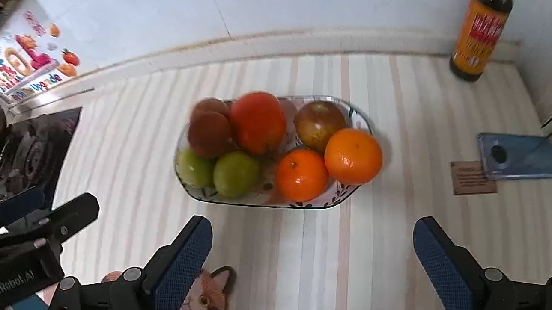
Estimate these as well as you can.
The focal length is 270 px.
Splitting the image down the middle, would the left piece hold more or less of the brown card located at (469,180) than the right piece? Answer in JSON.
Answer: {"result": "less"}
To tow the brown card located at (469,180) further from the centre of the photo, which side of it should the rope be tied to, left or right? Answer in JSON.
Answer: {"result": "right"}
